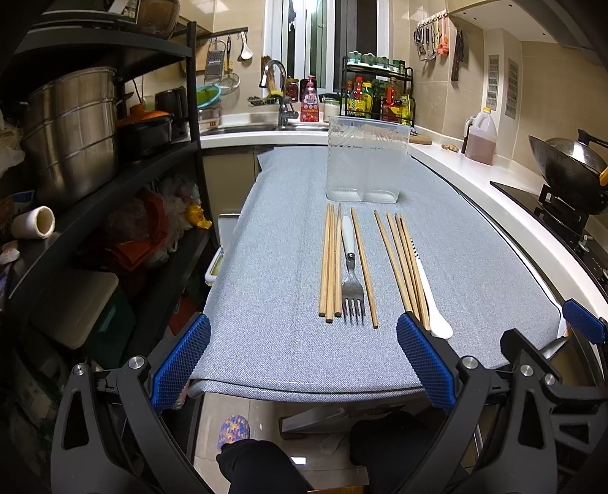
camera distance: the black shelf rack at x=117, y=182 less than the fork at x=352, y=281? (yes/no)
No
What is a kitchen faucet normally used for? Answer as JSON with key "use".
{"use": "supplying water for washing and cooking"}
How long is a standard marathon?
A standard marathon is about 42.2 kilometres long.
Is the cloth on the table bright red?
No, it's grey-blue.
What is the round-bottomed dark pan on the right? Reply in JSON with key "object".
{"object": "wok"}
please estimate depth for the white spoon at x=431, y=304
Around 21.9 cm
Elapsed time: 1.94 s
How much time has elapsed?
The elapsed time is 1.94 s.
